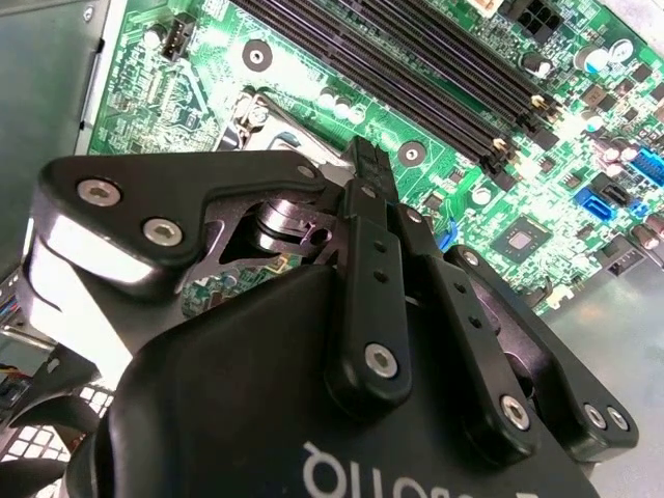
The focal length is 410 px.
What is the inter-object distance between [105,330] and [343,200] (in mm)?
76

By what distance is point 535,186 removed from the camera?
0.609 ft

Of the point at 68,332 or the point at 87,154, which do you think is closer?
the point at 68,332

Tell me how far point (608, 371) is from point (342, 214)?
22.6 centimetres

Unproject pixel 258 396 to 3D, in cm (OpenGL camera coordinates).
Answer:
(-1.1, -2.3, -6.2)

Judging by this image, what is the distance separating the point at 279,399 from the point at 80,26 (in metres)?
0.159

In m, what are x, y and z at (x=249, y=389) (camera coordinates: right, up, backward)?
(-0.012, -0.022, -0.063)

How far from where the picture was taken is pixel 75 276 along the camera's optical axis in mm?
72

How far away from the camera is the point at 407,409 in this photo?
74 mm

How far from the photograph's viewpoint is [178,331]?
6.6cm

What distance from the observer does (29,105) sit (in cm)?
14.4

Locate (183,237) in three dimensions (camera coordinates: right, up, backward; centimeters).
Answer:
(-2.8, 0.2, -7.8)

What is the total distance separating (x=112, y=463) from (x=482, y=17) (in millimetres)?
167

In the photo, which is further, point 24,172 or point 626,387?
point 626,387

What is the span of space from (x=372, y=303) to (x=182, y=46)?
0.129 metres

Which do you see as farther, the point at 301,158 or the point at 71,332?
the point at 301,158

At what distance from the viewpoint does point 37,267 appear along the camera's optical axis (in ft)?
0.254

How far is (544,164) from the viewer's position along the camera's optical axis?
0.178 metres

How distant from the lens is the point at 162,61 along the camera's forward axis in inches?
6.41

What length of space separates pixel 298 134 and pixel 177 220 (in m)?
0.103

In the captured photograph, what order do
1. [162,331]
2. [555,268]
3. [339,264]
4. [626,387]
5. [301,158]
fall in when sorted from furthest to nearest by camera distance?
[626,387] → [555,268] → [301,158] → [339,264] → [162,331]

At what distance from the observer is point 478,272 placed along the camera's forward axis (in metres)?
0.126

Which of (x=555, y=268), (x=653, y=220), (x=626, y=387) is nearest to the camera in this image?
(x=653, y=220)
